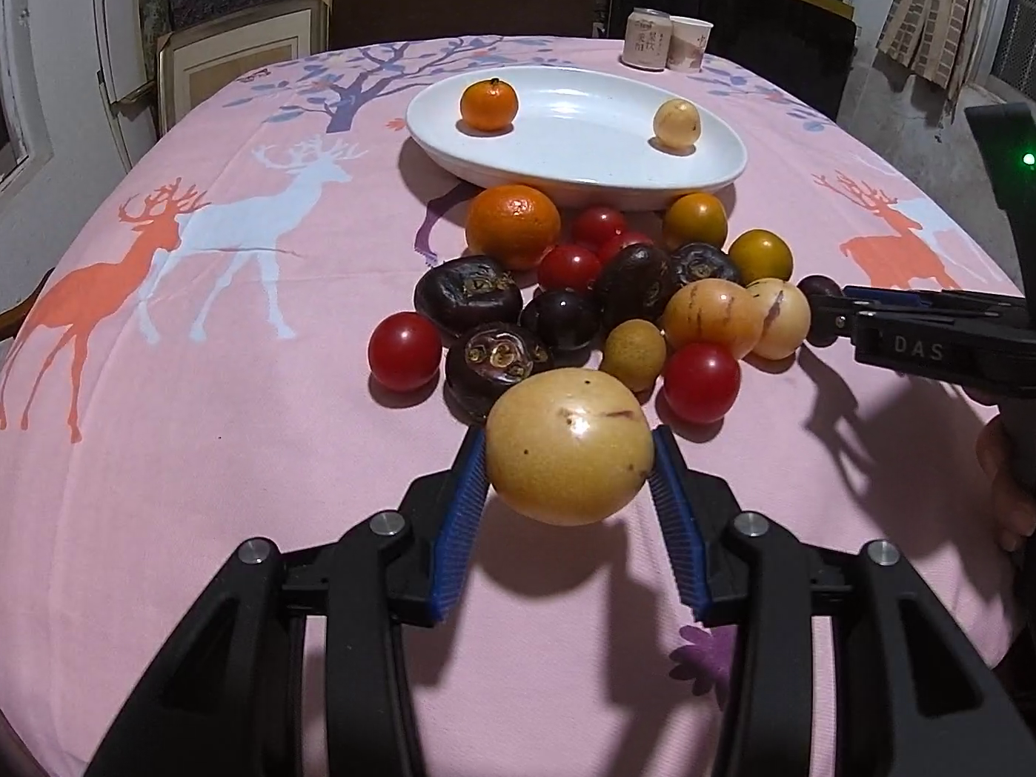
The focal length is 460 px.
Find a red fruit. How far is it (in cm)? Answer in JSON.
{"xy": [407, 344], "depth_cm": 16.2}
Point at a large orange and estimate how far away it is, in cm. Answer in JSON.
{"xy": [514, 224], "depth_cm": 20.7}
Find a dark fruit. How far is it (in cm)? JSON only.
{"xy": [465, 294], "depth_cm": 18.9}
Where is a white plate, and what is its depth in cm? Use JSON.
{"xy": [580, 133], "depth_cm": 35.3}
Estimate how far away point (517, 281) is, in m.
0.226
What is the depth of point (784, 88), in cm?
138.2
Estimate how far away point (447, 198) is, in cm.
27.6
